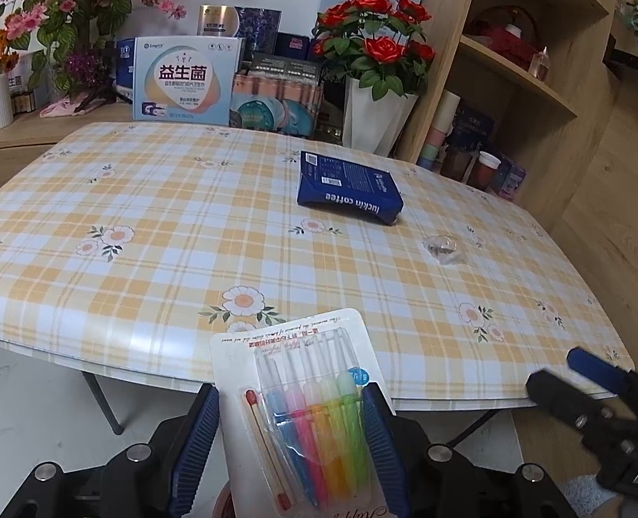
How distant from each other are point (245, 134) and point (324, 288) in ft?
1.532

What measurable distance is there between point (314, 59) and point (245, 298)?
2.598 ft

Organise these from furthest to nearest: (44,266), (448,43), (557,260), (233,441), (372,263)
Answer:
1. (557,260)
2. (448,43)
3. (372,263)
4. (44,266)
5. (233,441)

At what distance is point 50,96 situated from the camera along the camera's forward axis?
79.7 cm

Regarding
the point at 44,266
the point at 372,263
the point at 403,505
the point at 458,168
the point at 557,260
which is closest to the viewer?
the point at 403,505

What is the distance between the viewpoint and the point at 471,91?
36.98 inches

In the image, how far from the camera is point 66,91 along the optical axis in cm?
78.8

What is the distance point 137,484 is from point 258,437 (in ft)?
0.221

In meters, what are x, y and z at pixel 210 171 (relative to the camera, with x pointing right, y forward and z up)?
(-0.166, 0.489, 0.141)

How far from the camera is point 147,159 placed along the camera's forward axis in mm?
486

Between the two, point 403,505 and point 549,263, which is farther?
point 549,263

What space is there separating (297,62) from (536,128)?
0.731m

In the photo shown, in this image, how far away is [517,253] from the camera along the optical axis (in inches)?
22.16

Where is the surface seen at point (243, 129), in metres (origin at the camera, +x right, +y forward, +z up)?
(-0.158, 0.684, 0.290)

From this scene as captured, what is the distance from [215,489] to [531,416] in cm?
89.8

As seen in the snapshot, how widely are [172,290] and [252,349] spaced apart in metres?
0.181

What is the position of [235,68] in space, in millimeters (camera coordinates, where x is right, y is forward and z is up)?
(-184, 685, 463)

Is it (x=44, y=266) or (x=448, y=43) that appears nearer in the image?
(x=44, y=266)

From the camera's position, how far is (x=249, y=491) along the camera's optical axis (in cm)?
10.2

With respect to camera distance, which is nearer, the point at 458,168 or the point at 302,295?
the point at 302,295

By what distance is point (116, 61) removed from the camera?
2.523 feet

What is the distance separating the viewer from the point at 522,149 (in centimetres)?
88.9

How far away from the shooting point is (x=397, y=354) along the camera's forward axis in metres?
0.295
